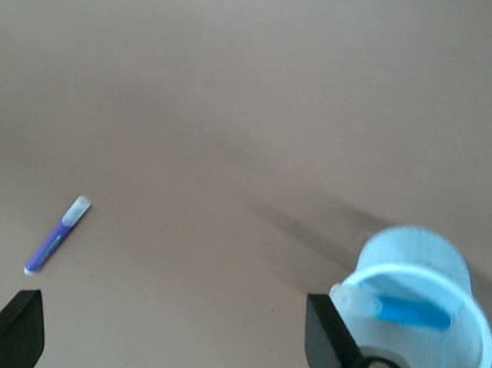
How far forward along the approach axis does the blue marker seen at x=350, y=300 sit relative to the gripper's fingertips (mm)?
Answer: 133 millimeters
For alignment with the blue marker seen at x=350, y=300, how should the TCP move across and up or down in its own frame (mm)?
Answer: 109 millimeters to the right / 65 millimeters down
